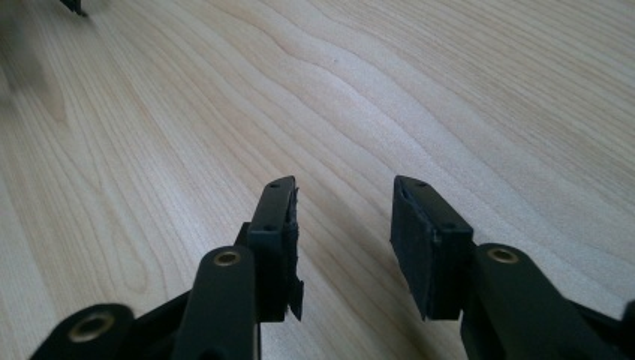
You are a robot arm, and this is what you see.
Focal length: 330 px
Say which is nearer to the lens: the surface at 390,51 or the surface at 140,42. Answer in a sentence.
The nearer one is the surface at 390,51.
depth from camera for the surface at 144,98
[m] Answer in a sentence.
Its depth is about 0.162 meters.
What's the depth to the surface at 372,315 in m? Answer in a sentence.
The surface at 372,315 sits about 0.108 meters away.
